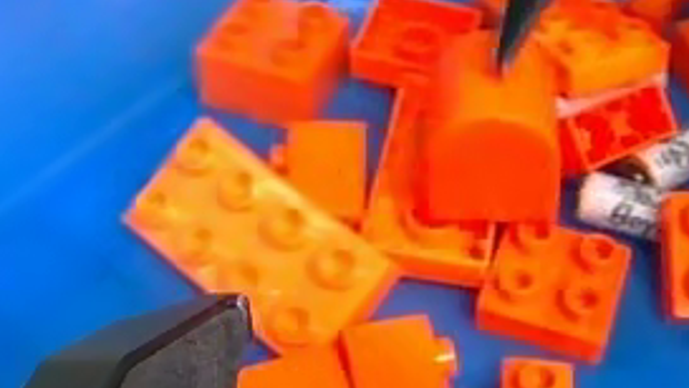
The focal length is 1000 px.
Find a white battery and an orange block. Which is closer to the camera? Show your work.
White battery: pixel (614, 205), depth ~ 24.2 cm
Orange block: pixel (228, 222), depth ~ 21.8 cm
Comparison: 21.8 < 24.2
Closer to the camera: orange block
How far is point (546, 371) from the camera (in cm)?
20.9
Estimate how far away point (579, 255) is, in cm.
22.9
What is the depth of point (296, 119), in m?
0.25
